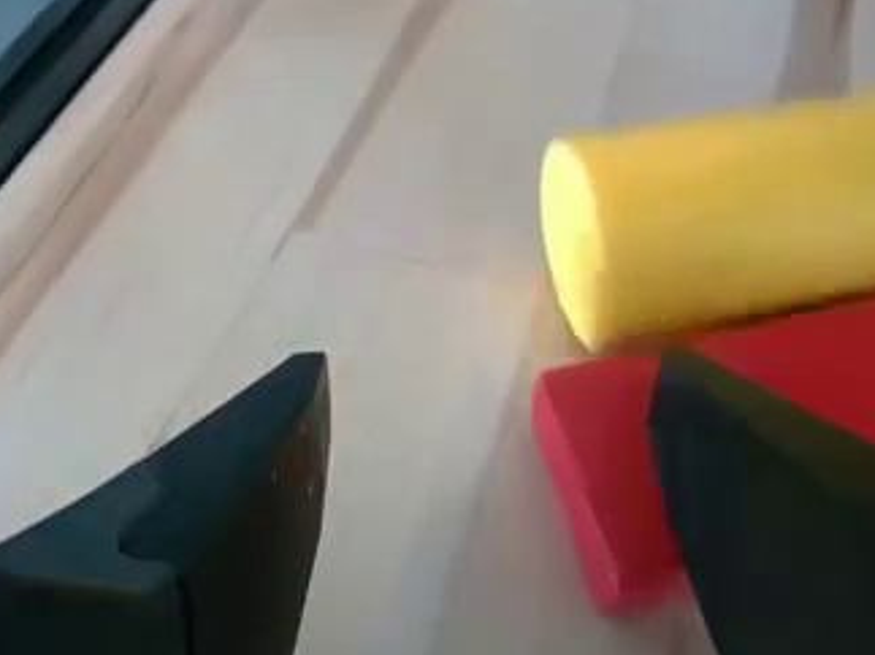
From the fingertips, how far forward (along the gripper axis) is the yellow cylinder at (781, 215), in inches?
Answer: 0.5 inches
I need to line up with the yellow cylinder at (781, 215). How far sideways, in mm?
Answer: Right by 38 millimetres
